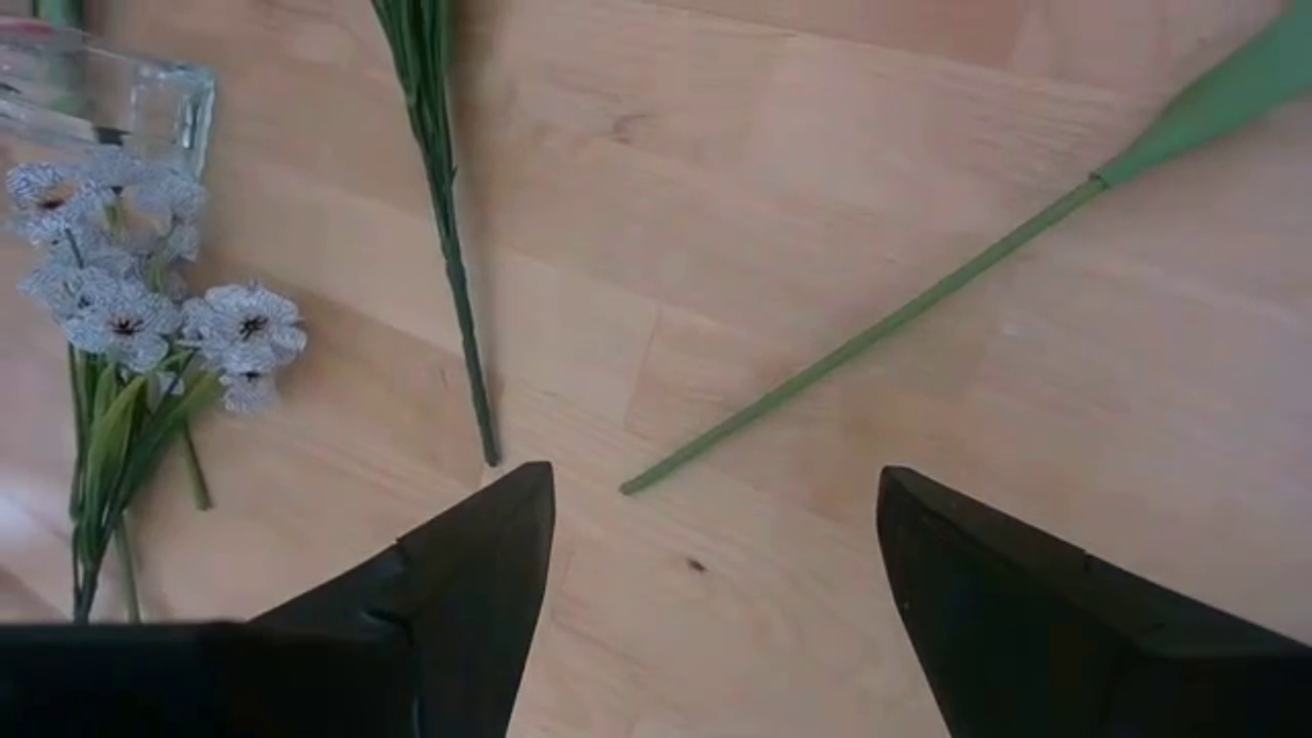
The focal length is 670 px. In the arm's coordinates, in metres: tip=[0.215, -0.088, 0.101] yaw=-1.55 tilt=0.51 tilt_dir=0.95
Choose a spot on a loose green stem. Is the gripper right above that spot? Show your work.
Loose green stem: at (859, 345)
Where the gripper would land: (838, 413)
Error right in the image ≈ 0.006 m
Error up in the image ≈ 0.021 m
Image right, in the arm's axes = (cos(yaw), sin(yaw)) = (cos(-1.55), sin(-1.55)) = (0.021, -1.000)
Image up, in the arm's axes = (-sin(yaw), cos(yaw)) = (1.000, 0.021)
Move = error right × image right + error up × image up = 0.006 × (0.021, -1.000) + 0.021 × (1.000, 0.021) = (0.021, -0.006) m
Goal = tip + move = (0.215, -0.088) + (0.021, -0.006) = (0.236, -0.094) m
Length of the move = √(0.021² + (-0.006)²) = 0.022 m
Lined up (within 0.02 m)? 0.022 ≥ 0.02, so no
